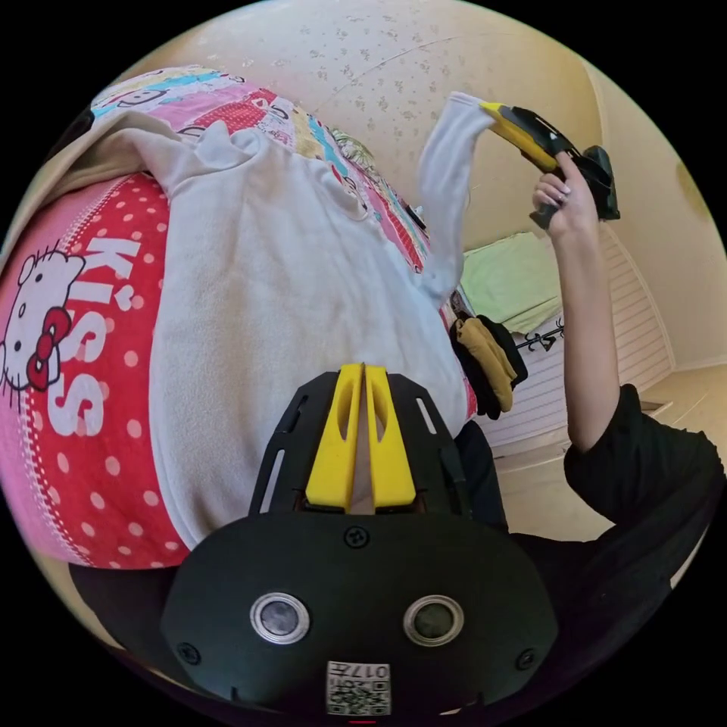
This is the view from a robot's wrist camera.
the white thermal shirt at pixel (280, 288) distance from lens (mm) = 134
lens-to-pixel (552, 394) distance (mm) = 1888
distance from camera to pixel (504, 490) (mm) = 1157
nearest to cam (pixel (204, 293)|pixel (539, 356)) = pixel (204, 293)
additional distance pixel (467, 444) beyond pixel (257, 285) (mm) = 389
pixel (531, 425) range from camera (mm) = 2071
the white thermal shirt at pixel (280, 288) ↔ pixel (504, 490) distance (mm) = 1687
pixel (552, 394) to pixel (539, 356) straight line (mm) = 481
